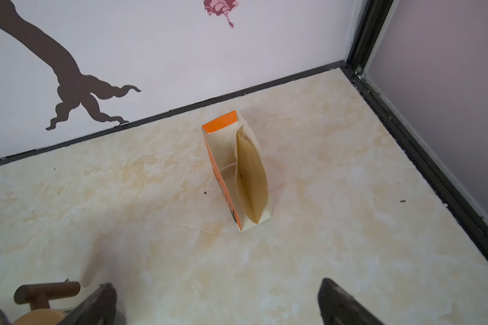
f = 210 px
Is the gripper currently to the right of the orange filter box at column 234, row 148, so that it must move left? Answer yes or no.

no

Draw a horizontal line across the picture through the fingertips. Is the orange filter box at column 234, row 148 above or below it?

Above.

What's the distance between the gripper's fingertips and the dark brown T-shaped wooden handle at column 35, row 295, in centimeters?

Roughly 28.2 centimeters.

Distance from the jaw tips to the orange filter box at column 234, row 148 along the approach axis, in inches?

About 8.5 inches.

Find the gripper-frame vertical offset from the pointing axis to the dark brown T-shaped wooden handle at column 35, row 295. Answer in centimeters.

Down: 14.8 centimeters.

